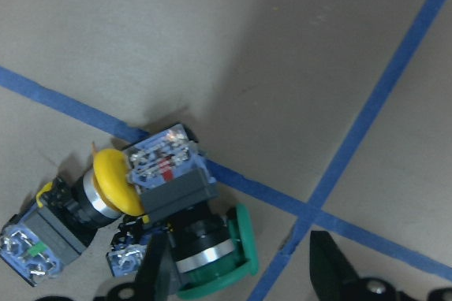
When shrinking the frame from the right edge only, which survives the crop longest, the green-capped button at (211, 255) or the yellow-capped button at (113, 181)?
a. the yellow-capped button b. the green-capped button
a.
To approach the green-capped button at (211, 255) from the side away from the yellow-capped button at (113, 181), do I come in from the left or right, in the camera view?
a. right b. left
a.
